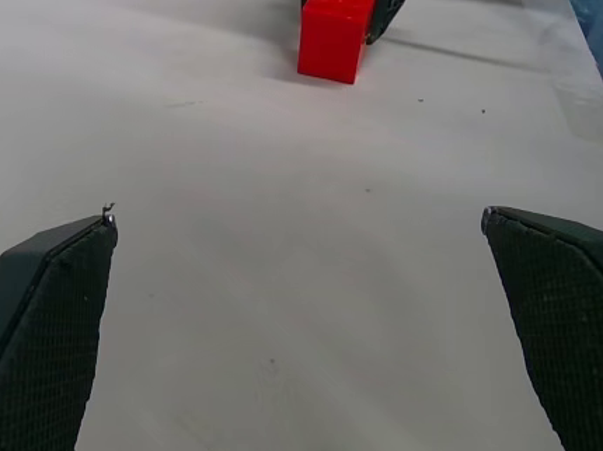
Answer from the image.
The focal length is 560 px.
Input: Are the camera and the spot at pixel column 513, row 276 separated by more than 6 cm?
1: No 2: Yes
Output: 2
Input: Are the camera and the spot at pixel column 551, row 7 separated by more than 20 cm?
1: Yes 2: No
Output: 1
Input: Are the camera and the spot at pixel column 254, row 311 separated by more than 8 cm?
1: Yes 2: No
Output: 1
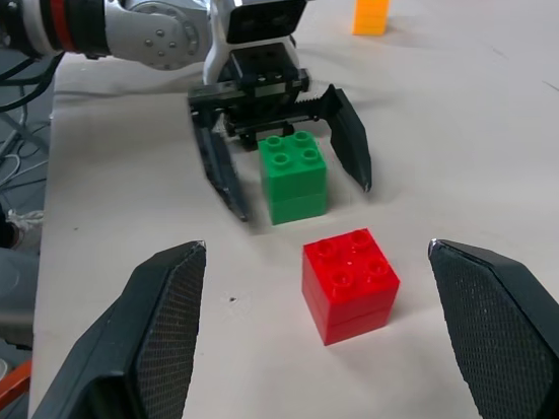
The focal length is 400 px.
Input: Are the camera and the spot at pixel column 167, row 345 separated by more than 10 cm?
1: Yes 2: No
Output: 2
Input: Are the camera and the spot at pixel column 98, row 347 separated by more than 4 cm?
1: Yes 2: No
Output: 1
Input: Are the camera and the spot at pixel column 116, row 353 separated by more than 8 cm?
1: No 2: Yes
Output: 1
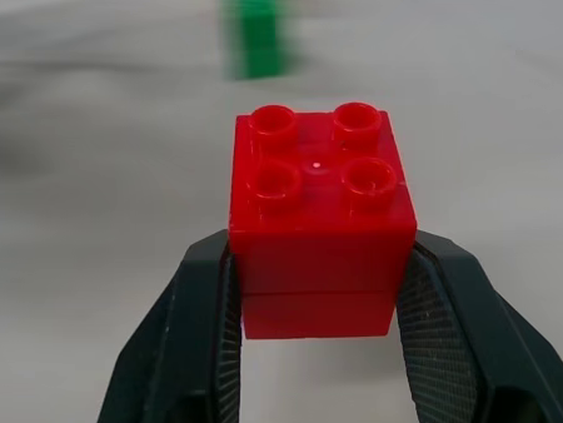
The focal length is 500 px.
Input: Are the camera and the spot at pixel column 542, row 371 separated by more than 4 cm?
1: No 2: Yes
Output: 2
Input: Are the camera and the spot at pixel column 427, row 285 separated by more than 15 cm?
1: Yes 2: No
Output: 2
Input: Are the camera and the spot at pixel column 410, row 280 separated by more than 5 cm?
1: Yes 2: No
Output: 1
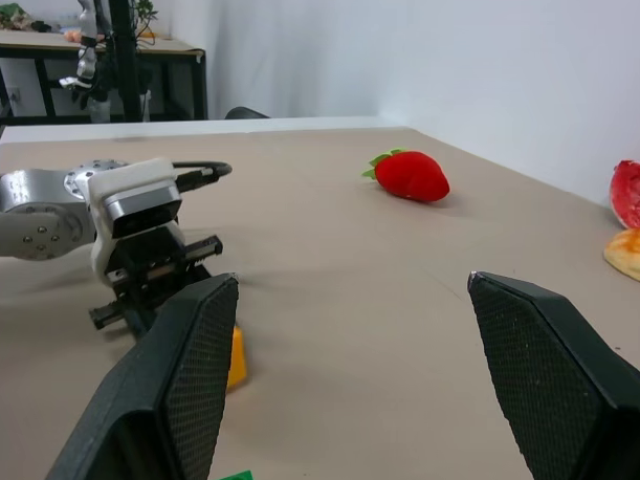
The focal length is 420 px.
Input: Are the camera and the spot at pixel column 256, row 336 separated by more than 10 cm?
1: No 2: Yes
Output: 2
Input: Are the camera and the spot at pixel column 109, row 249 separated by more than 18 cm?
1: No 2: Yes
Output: 2
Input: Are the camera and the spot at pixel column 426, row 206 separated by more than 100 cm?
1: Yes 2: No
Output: 2
